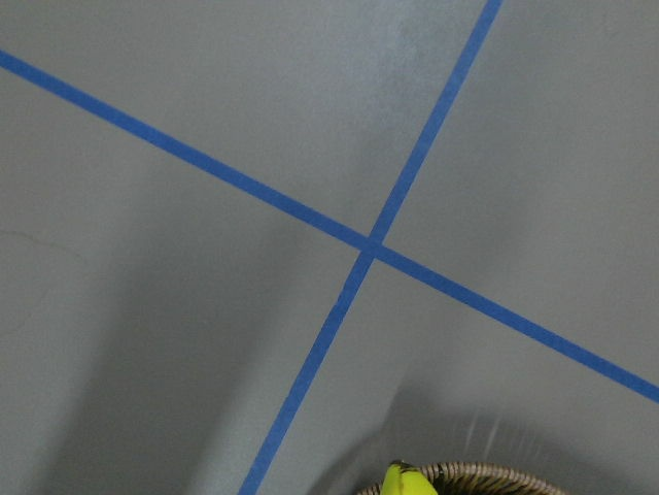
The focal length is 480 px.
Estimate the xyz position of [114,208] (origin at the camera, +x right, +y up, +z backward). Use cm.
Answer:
(-13.6, 2.3, -30.1)

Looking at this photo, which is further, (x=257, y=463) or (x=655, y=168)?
(x=655, y=168)

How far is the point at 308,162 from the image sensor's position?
12.32 inches

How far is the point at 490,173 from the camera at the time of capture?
323 mm

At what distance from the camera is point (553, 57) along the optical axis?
1.089 feet

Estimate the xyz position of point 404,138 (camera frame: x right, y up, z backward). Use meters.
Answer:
(0.050, 0.072, -0.319)

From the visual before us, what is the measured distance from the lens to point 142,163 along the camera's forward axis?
30.4 centimetres

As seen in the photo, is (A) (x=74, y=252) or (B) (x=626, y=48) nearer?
(A) (x=74, y=252)

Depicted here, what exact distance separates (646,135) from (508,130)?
4.00 inches

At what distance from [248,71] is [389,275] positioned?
16.4 cm

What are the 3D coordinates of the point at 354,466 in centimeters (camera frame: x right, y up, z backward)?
(1.6, -14.1, -30.4)

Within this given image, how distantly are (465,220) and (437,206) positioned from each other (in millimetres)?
22

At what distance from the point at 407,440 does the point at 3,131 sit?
32.3 centimetres

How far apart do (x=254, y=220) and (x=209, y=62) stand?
10.8 cm

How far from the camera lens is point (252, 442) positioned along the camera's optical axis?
0.982 ft

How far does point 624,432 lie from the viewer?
320 mm

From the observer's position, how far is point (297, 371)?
0.304 metres

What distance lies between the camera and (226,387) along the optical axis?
300 millimetres

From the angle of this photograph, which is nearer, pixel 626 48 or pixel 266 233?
pixel 266 233

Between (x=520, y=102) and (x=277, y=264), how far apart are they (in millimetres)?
200

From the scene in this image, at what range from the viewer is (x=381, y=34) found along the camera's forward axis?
0.322 m
